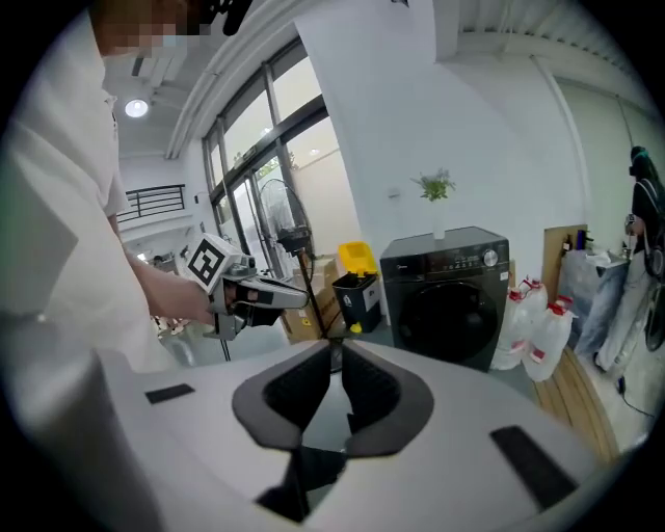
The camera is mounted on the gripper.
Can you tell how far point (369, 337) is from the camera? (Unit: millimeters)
1392
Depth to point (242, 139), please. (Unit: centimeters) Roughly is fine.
219
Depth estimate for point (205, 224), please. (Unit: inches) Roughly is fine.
122
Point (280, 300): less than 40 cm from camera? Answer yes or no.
yes
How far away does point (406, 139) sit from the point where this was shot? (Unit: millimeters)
1045
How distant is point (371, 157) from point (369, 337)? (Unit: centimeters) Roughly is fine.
164
